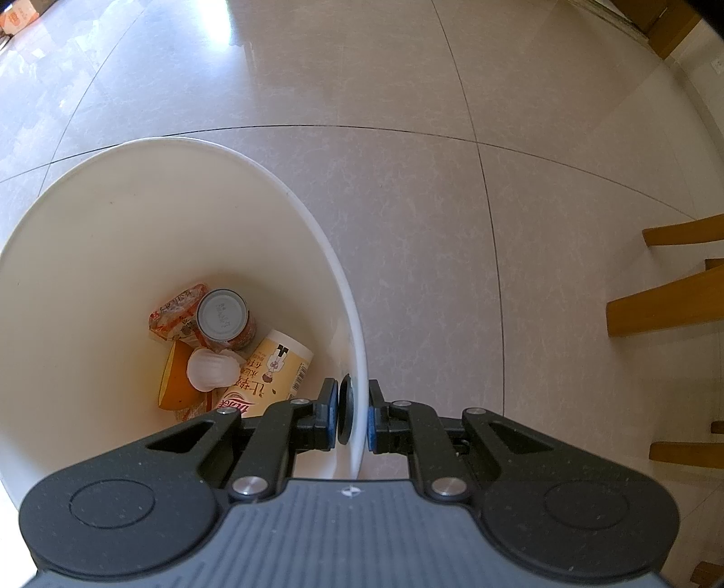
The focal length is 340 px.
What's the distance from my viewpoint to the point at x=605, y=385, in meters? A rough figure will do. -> About 0.41 m.
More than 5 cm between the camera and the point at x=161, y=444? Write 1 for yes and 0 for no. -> 1
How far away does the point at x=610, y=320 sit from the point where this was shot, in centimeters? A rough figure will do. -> It's about 42 cm away.
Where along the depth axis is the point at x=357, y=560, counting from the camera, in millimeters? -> It's about 41 mm away.
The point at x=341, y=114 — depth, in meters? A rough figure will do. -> The depth is 0.46 m.
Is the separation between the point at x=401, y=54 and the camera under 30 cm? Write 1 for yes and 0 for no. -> 0
